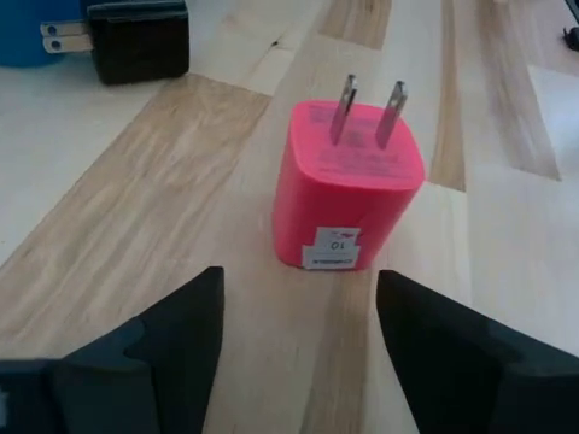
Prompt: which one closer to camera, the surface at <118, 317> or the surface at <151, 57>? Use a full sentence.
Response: Comparing the surface at <118, 317> with the surface at <151, 57>, the nearer to the camera is the surface at <118, 317>.

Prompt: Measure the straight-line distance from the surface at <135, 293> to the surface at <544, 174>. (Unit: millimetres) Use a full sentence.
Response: The distance separating the surface at <135, 293> and the surface at <544, 174> is roughly 169 mm.

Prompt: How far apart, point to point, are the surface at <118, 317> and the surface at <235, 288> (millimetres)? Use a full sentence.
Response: The distance separating the surface at <118, 317> and the surface at <235, 288> is roughly 31 mm.

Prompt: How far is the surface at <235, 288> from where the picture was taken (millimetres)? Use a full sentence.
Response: The camera is separated from the surface at <235, 288> by 109 mm.

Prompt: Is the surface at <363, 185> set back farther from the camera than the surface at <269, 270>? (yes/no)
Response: no

